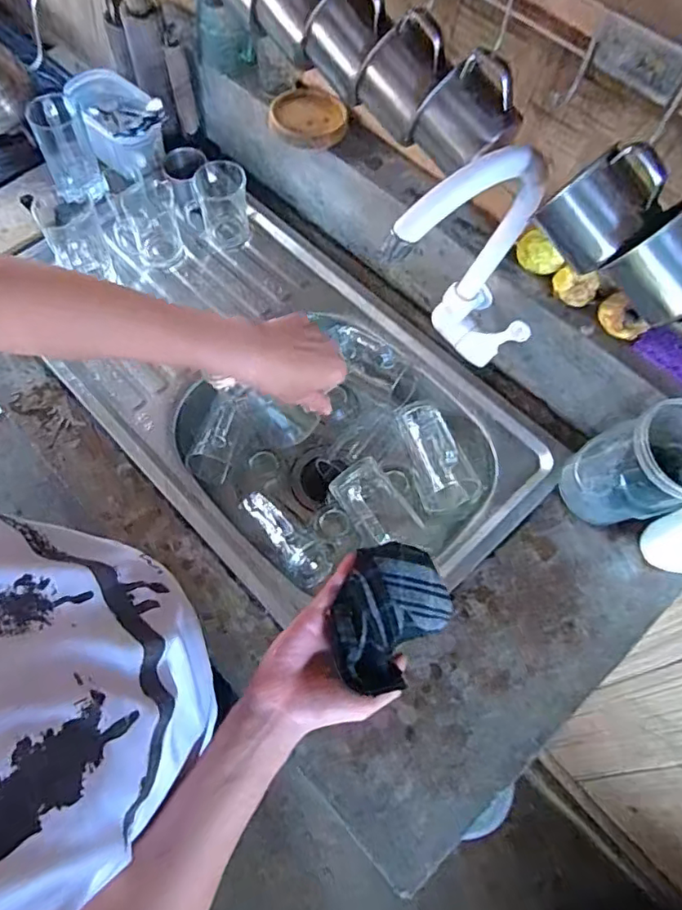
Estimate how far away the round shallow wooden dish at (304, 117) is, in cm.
73.0
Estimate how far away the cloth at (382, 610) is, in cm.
49.1
